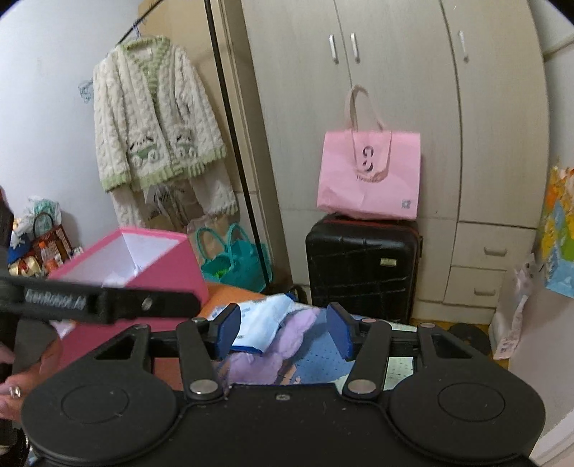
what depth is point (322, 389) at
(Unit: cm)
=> 5.6 cm
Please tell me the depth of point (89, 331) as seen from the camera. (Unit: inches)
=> 8.6 in
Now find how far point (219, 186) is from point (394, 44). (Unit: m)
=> 0.981 m
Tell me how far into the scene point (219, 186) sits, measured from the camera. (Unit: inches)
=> 49.1 in
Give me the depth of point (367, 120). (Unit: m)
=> 0.765 m
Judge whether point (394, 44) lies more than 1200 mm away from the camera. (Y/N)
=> N
